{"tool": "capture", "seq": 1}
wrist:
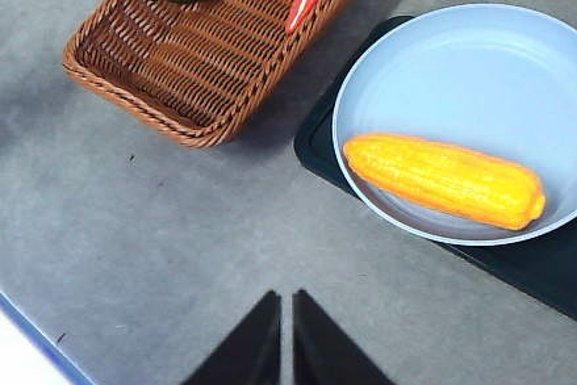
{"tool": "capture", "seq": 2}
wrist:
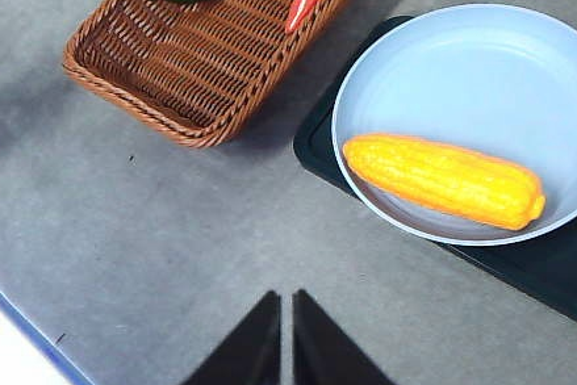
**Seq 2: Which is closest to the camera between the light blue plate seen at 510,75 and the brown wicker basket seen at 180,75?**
That would be the light blue plate.

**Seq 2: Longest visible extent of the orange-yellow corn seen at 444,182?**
Looks like 13.7 cm.

